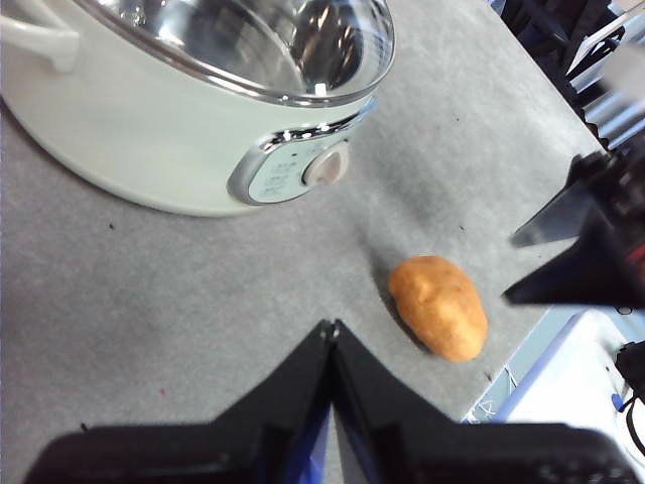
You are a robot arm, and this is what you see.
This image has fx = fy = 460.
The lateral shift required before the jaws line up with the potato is 3 inches to the right.
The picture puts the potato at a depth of 14 inches.
